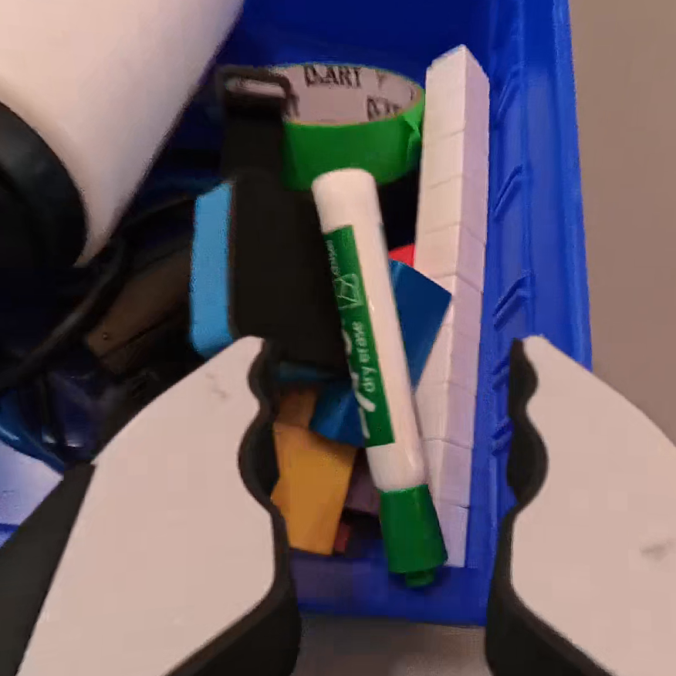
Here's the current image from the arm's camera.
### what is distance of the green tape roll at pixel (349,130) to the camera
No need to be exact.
24 centimeters.

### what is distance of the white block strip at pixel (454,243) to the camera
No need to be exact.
22 centimeters.

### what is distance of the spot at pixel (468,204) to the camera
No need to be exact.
23 centimeters.

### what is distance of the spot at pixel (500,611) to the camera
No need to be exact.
7 centimeters.

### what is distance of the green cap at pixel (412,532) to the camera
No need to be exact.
17 centimeters.

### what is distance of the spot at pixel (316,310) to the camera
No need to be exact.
18 centimeters.

